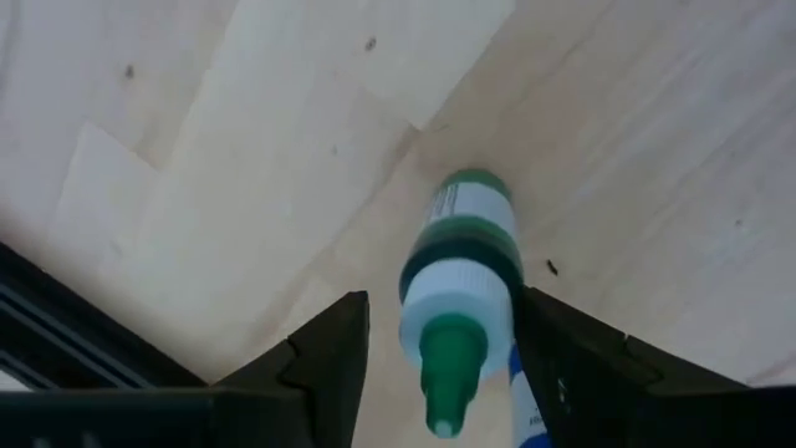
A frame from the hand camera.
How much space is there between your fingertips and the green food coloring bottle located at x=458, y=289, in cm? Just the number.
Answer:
1.9
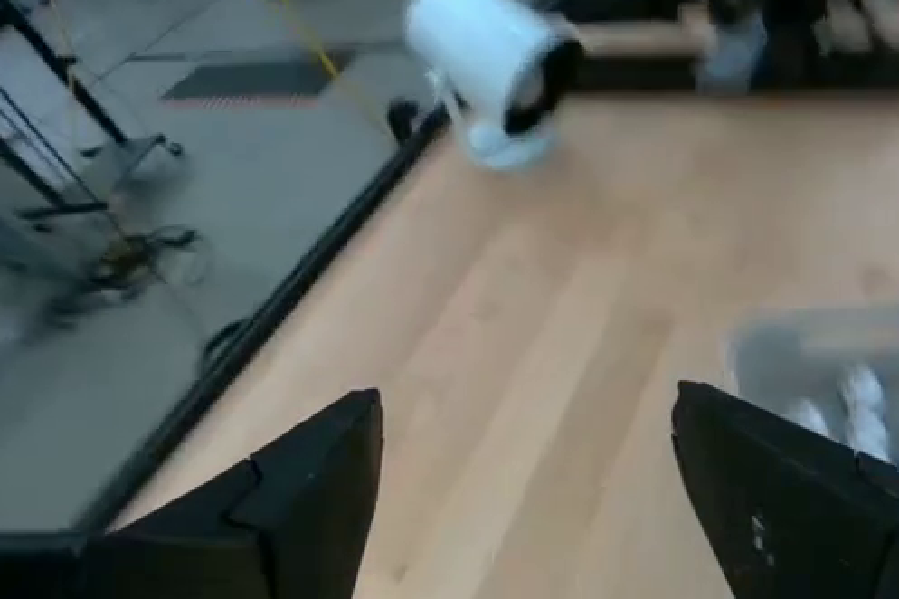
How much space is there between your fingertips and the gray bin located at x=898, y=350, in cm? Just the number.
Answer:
31.0
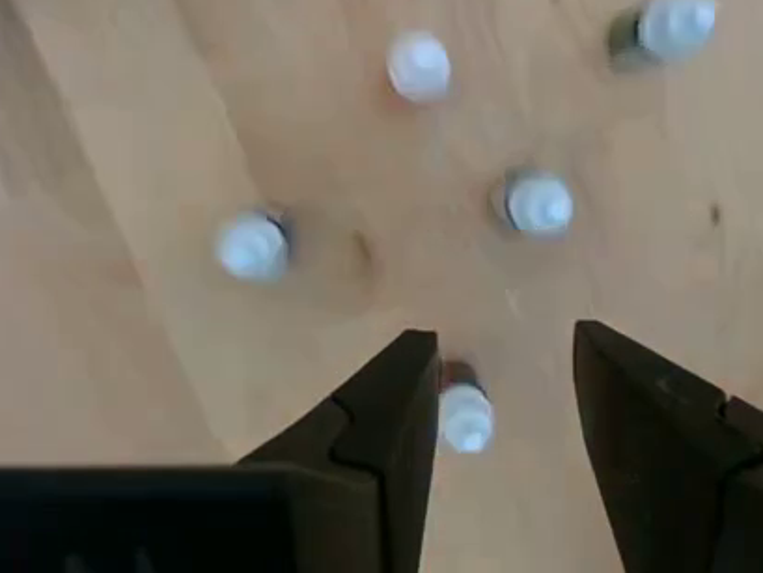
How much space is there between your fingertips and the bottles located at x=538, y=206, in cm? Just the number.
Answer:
7.7
